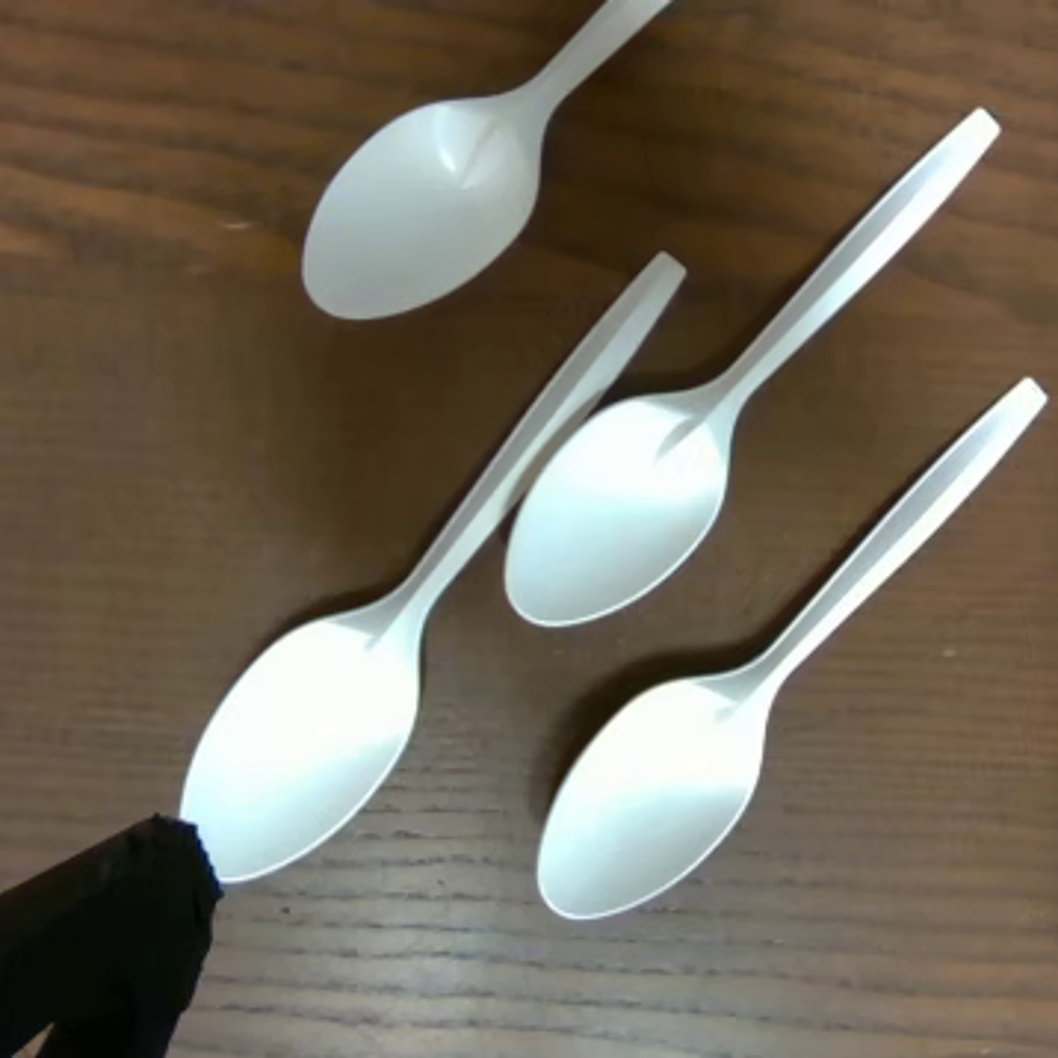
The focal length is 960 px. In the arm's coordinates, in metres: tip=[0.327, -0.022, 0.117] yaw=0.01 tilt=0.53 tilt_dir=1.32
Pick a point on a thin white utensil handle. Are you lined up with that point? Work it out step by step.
Thin white utensil handle: pixel (973, 456)
Spot straight below the gripper: (561, 708)
Error right in the image ≈ 0.100 m
Error up in the image ≈ 0.061 m
Image right, in the arm's axes = (cos(yaw), sin(yaw)) = (cos(0.01), sin(0.01)) = (1.000, 0.010)
Image up, in the arm's axes = (-sin(yaw), cos(yaw)) = (-0.010, 1.000)
Move = error right × image right + error up × image up = 0.100 × (1.000, 0.010) + 0.061 × (-0.010, 1.000) = (0.099, 0.062) m
Target = tip + move = (0.327, -0.022) + (0.099, 0.062) = (0.426, 0.040) m
Distance to move = √(0.099² + 0.062²) = 0.117 m
Lined up (within 0.02 m)? 0.117 ≥ 0.02, so no
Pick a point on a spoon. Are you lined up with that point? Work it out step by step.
Spoon: pixel (625, 500)
Spot straight below the gripper: (561, 708)
Error right in the image ≈ 0.012 m
Error up in the image ≈ 0.047 m
Image right, in the arm's axes = (cos(yaw), sin(yaw)) = (cos(0.01), sin(0.01)) = (1.000, 0.010)
Image up, in the arm's axes = (-sin(yaw), cos(yaw)) = (-0.010, 1.000)
Move = error right × image right + error up × image up = 0.012 × (1.000, 0.010) + 0.047 × (-0.010, 1.000) = (0.012, 0.047) m
Target = tip + move = (0.327, -0.022) + (0.012, 0.047) = (0.339, 0.025) m
Distance to move = √(0.012² + 0.047²) = 0.049 m
Lined up (within 0.02 m)? 0.049 ≥ 0.02, so no
